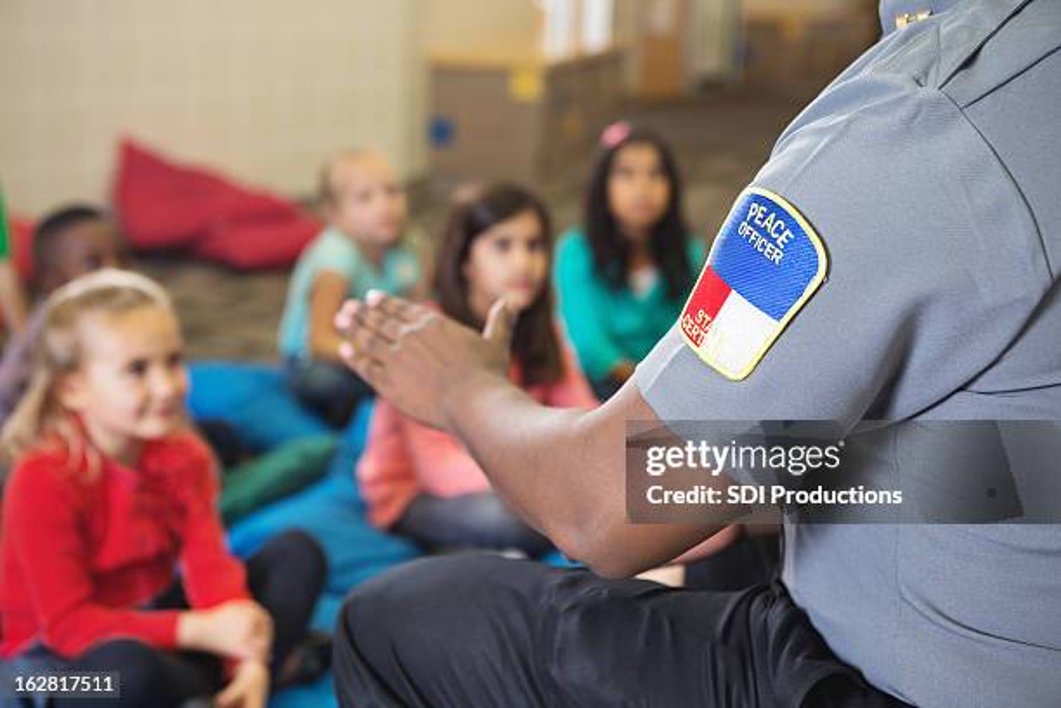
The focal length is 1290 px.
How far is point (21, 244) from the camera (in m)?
3.025
